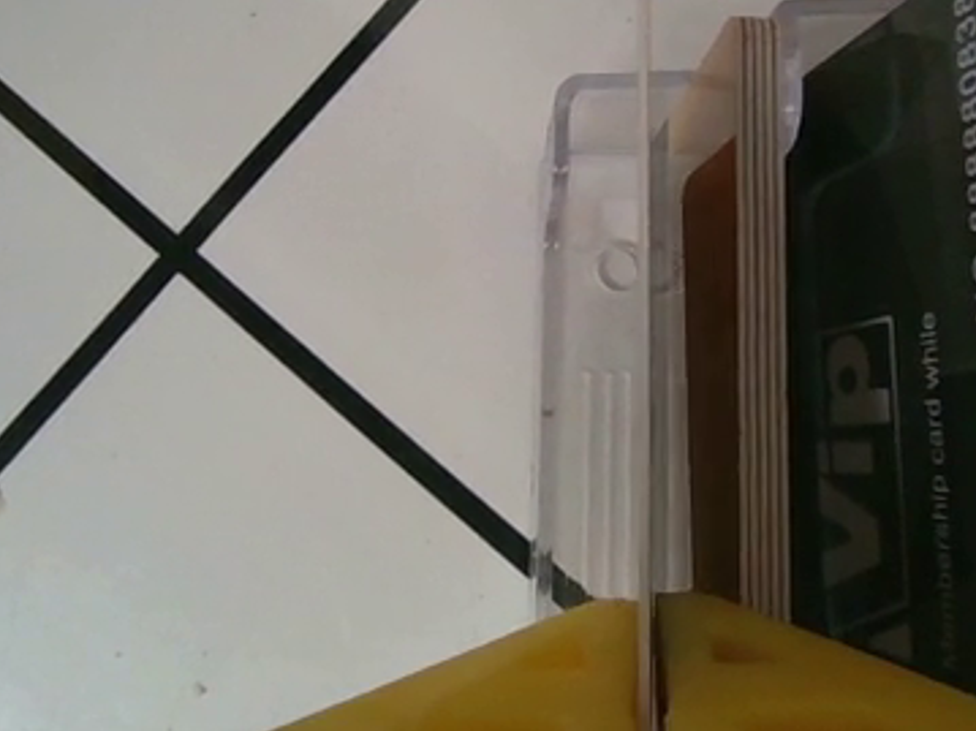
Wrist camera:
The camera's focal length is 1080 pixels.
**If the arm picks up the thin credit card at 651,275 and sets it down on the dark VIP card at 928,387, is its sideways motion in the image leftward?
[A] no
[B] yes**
A

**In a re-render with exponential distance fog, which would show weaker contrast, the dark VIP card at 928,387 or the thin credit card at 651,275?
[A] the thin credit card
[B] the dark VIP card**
A

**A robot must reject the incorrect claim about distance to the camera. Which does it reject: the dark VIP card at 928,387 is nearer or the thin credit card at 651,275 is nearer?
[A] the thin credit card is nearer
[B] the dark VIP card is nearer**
A

